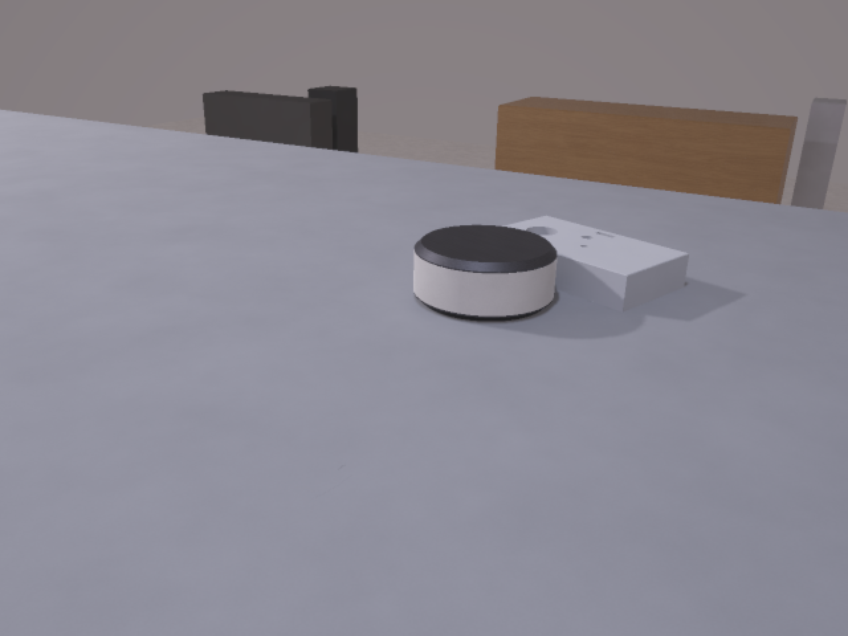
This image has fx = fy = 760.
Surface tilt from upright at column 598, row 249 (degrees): 90°
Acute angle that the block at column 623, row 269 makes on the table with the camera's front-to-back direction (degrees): 42°
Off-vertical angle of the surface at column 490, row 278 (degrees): 2°
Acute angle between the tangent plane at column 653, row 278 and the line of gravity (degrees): 0°
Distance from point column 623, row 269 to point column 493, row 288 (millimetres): 86 millimetres
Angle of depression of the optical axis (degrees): 22°
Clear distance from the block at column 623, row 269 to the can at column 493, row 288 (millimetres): 4 millimetres
